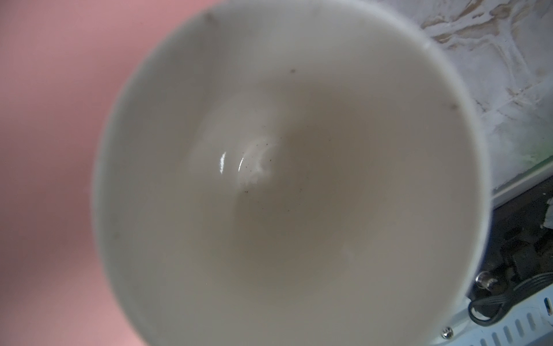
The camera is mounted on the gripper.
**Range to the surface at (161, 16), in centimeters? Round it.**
Close to 13 cm.

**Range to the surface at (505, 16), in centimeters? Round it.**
Close to 14 cm.

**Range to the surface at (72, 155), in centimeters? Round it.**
Close to 14 cm.

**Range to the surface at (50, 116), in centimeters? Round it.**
Close to 13 cm.

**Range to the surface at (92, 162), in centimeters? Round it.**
Close to 14 cm.

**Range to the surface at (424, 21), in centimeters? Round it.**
Close to 14 cm.

